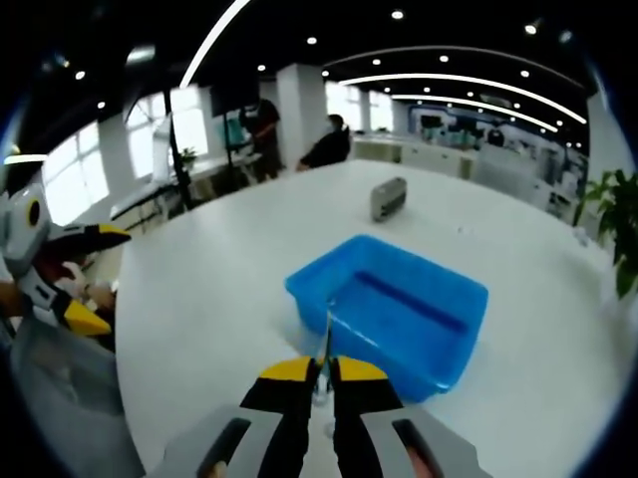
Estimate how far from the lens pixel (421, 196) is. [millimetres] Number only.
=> 532
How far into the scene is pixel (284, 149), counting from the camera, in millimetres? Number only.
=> 3689
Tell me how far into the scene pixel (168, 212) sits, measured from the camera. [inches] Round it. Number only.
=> 64
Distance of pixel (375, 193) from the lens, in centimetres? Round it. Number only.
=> 38
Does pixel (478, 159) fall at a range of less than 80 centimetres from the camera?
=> nope
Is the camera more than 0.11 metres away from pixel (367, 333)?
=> yep
